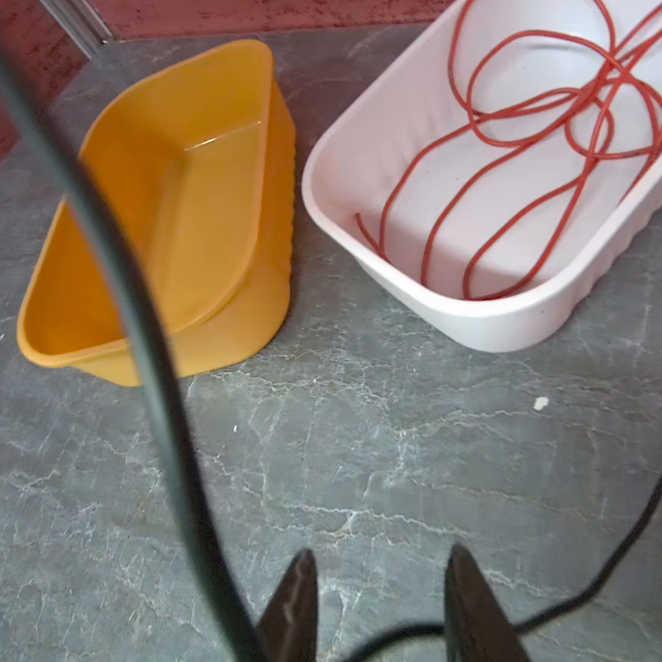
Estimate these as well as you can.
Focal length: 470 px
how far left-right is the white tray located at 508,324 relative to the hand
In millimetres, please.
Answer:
Just about 59 mm right.
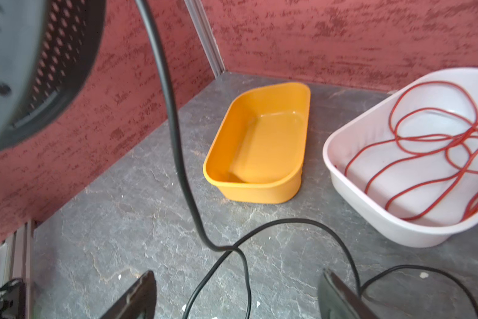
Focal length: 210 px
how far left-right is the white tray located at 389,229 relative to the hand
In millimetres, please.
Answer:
Just about 169 mm right.
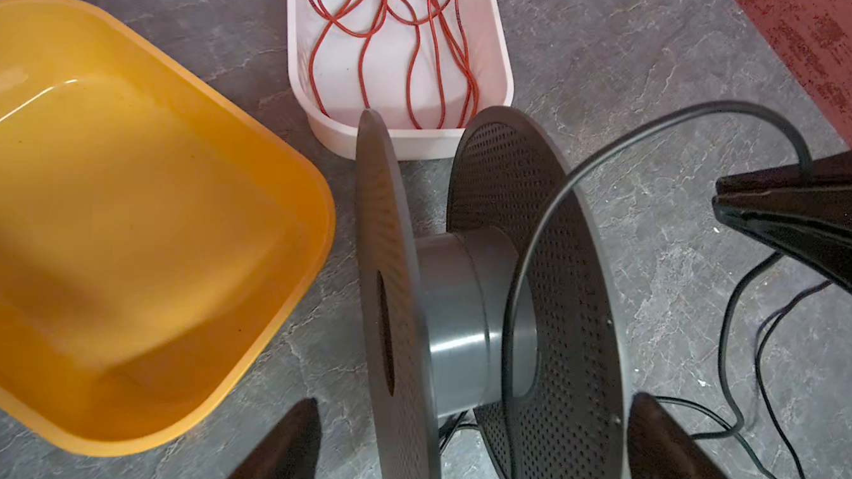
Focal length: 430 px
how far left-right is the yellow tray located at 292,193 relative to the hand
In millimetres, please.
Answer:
Just about 121 mm left.
